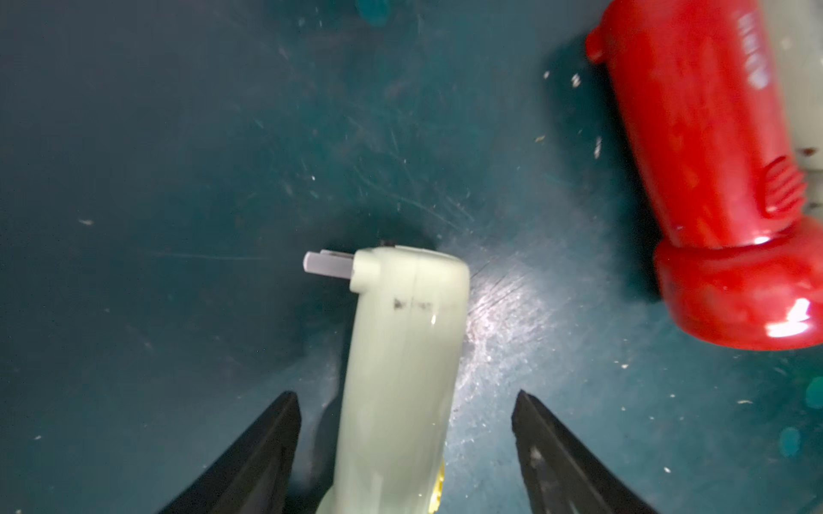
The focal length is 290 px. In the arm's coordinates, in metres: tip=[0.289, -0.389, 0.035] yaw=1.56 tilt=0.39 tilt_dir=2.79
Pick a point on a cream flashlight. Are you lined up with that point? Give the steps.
Cream flashlight: pixel (401, 355)
Going straight down, the gripper lands at: (407, 410)
Gap right in the picture ~ -0.002 m
Gap up in the picture ~ 0.021 m
Picture right, in the arm's axes = (cos(yaw), sin(yaw)) = (cos(1.56), sin(1.56)) = (0.011, 1.000)
Picture up, in the arm's axes = (-sin(yaw), cos(yaw)) = (-1.000, 0.011)
Move = gap right * picture right + gap up * picture up = -0.002 * (0.011, 1.000) + 0.021 * (-1.000, 0.011) = (-0.021, -0.002) m
New position = tip + move = (0.289, -0.389) + (-0.021, -0.002) = (0.268, -0.391) m
Distance to move = sqrt((-0.021)**2 + (-0.002)**2) = 0.021 m
Lined up (within 0.02 m)? 0.021 >= 0.02, so no
